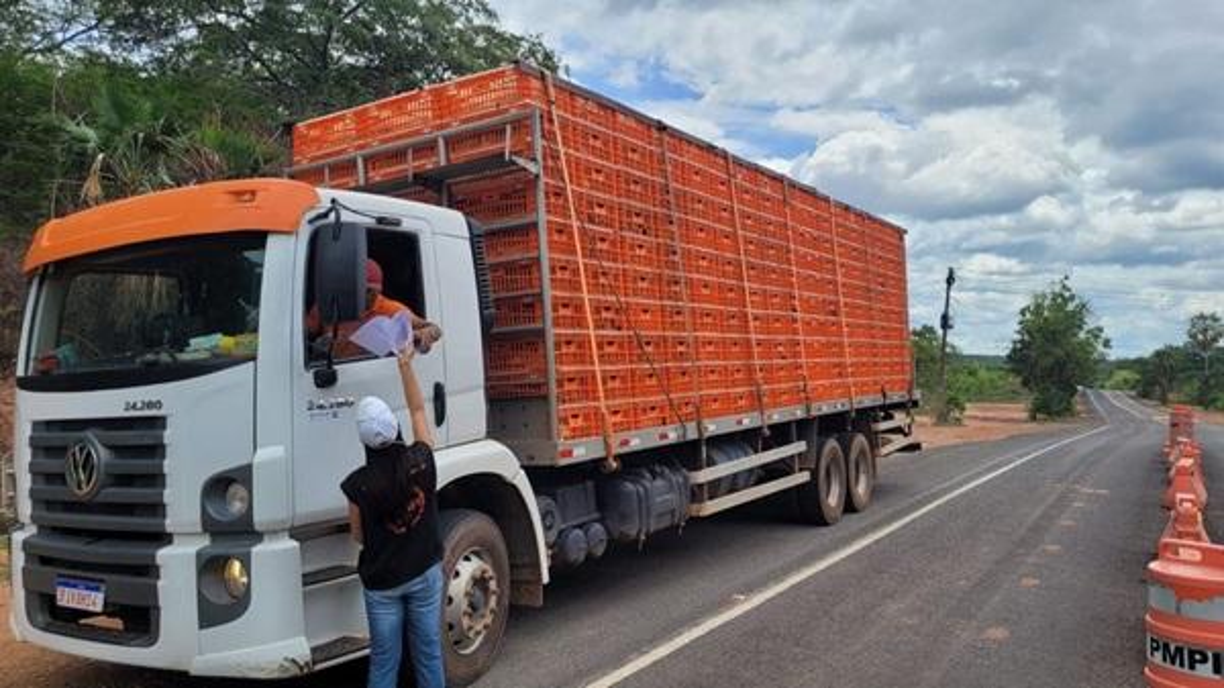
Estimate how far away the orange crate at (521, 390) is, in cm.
625.6
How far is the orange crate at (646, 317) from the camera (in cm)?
727.3
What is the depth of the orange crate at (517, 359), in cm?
625.8
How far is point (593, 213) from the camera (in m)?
6.80
